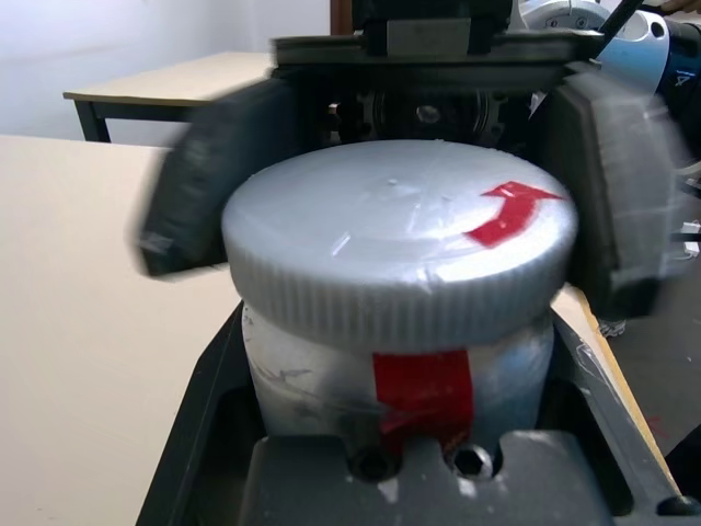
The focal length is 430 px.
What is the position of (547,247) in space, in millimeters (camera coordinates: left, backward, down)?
(-28, -62, -3)

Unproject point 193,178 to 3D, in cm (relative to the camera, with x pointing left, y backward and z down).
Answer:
(2.9, -7.8, -1.6)

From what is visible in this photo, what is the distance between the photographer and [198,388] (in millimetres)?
82

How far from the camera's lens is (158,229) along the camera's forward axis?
0.240ft

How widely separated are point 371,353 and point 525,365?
0.088 ft

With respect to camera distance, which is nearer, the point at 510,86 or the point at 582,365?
the point at 582,365

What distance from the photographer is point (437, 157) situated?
0.295 feet

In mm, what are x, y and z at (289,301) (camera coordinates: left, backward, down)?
(9, -63, 5)

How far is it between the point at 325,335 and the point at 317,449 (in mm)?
17

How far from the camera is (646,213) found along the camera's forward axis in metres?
0.061

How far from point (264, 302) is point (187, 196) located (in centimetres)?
2.6

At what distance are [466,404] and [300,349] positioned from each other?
2.7 centimetres

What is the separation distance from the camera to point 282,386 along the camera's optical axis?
0.237ft

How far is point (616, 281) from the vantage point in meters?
0.058

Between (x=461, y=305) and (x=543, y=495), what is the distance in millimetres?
26

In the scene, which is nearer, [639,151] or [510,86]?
[639,151]

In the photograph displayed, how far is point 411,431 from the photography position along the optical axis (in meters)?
0.067

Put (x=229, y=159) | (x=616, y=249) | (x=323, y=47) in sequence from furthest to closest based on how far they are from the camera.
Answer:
(x=323, y=47), (x=229, y=159), (x=616, y=249)

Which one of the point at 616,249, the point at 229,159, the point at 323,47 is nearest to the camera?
the point at 616,249

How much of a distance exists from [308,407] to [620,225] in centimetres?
5.5

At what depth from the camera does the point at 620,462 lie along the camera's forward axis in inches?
2.47

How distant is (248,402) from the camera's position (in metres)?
0.082

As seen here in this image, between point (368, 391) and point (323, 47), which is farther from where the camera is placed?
point (323, 47)
